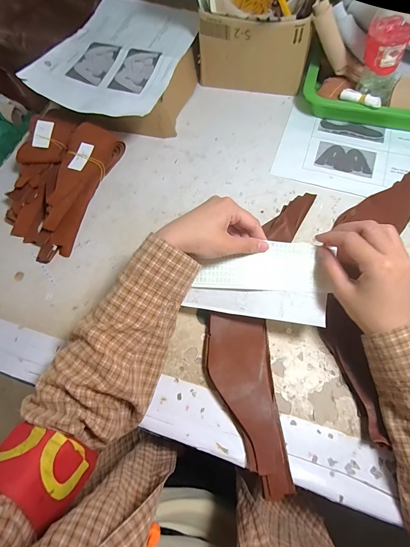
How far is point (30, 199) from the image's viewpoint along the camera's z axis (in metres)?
0.440

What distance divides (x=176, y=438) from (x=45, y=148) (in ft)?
1.480

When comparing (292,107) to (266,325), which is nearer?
(266,325)

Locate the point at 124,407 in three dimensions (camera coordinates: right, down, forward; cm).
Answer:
(-8.7, 14.4, 32.0)

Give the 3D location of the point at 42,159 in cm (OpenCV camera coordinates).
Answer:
(-25.1, -17.6, 45.5)

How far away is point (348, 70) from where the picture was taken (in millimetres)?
488

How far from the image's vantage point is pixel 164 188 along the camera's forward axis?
18.35 inches

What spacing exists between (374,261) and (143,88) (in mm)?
421

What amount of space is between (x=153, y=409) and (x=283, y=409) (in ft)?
0.478

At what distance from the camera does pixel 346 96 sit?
1.547 feet

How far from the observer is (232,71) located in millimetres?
519

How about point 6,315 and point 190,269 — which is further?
point 6,315

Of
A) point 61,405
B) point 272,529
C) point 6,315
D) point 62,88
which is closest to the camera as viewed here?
point 61,405

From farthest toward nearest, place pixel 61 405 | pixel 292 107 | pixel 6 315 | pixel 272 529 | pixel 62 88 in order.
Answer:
pixel 292 107
pixel 62 88
pixel 6 315
pixel 272 529
pixel 61 405

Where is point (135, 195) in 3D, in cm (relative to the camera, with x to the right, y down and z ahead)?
(-10.8, -12.3, 46.3)

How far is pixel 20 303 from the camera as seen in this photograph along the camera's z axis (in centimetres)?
39.7

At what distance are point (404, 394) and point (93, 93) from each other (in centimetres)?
55.7

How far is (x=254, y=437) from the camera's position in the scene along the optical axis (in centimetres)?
30.8

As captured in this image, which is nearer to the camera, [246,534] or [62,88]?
[246,534]

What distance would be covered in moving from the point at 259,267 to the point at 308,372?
0.134 m

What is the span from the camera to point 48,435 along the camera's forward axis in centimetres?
27.1

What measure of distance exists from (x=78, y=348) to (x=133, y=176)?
0.295 m

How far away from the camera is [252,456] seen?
1.009 feet
